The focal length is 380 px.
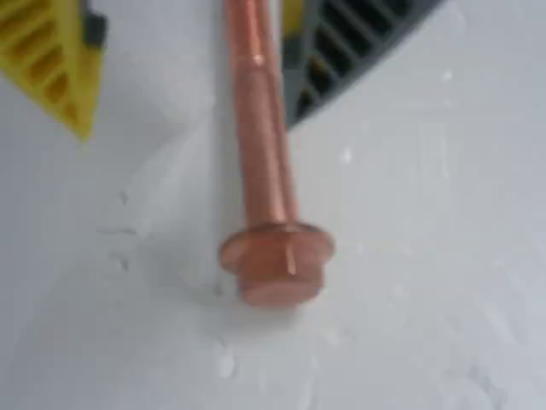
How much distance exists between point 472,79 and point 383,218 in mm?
72

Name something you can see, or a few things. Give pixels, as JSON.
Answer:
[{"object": "copper bolt", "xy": [264, 179]}]

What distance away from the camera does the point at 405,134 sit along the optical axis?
17.4cm

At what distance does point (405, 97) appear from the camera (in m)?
0.171

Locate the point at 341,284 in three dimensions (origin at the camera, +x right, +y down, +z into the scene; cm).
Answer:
(3.2, 3.6, 18.0)

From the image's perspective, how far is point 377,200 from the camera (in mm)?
178

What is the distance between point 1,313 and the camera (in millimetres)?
177

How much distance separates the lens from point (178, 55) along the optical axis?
0.536ft

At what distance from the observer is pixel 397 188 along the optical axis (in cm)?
17.7

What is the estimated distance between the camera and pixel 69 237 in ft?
0.565

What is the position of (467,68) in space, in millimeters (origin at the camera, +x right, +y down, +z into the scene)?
(86, -60, 170)

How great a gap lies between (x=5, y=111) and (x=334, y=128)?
141 mm

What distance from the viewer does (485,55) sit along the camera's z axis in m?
0.169

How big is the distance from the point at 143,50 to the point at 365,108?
9.8cm
